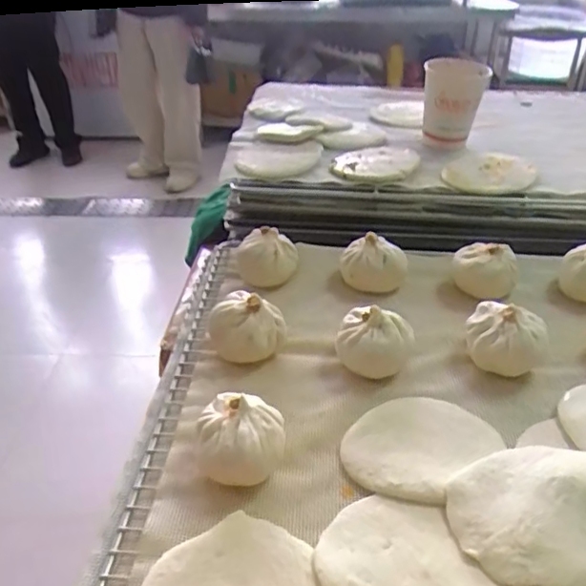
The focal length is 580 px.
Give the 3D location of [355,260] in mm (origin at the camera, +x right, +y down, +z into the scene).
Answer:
(57, -30, 521)

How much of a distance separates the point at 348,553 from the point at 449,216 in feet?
1.34

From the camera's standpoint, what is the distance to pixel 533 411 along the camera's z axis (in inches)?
16.31

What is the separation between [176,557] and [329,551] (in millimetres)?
82

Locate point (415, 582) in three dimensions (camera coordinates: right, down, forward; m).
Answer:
(0.063, 0.148, 0.295)

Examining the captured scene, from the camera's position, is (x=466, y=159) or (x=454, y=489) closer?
(x=454, y=489)

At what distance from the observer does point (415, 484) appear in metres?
0.34

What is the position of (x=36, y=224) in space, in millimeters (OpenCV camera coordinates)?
(-1061, -283, 2383)

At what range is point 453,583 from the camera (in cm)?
29.5

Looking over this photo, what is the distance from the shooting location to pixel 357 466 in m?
0.36

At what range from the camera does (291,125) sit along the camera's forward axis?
0.75m

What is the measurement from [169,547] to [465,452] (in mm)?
187

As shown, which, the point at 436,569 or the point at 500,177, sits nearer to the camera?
the point at 436,569

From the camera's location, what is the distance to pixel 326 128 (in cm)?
73.7

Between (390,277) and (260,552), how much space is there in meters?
0.28

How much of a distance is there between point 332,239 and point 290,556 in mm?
389

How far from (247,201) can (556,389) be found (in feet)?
1.18

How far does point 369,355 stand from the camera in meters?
0.42

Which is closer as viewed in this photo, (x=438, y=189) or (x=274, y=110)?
(x=438, y=189)

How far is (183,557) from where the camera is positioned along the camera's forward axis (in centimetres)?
30.5

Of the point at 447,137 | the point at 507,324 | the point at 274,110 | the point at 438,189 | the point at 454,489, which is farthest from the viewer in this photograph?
the point at 274,110

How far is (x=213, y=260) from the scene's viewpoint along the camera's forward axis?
22.90 inches

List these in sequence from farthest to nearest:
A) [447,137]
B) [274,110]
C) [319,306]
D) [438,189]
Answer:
[274,110] > [447,137] > [438,189] > [319,306]
